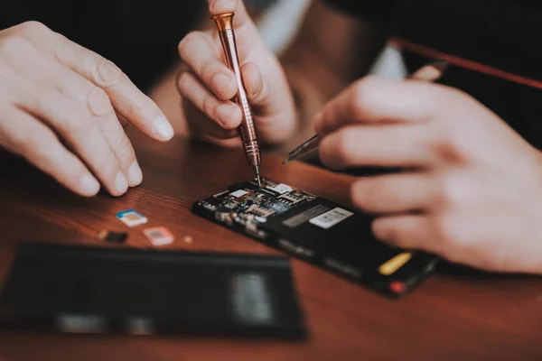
| estimated depth of the white label sticker near (331,217) | 40 cm. |
| the disassembled smartphone near (317,235) or the precision screwdriver near (242,92) farther away | The precision screwdriver. |
| the disassembled smartphone near (317,235) span | 12 cm. |
